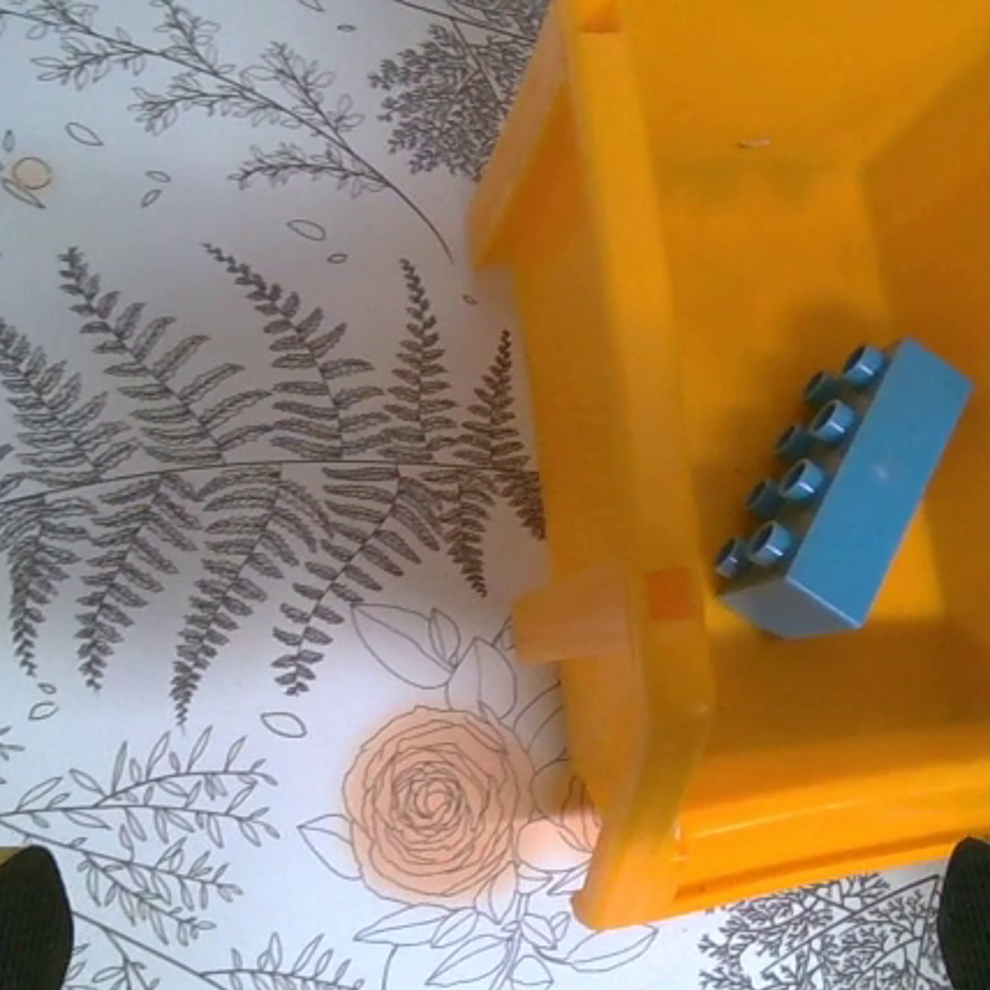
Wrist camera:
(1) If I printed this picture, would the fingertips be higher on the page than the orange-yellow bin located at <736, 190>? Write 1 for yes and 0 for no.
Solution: 0
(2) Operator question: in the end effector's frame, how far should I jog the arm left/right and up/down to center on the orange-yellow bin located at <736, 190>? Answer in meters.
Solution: right: 0.061, up: 0.056
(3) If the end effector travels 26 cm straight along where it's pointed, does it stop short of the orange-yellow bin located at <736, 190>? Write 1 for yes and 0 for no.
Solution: 0
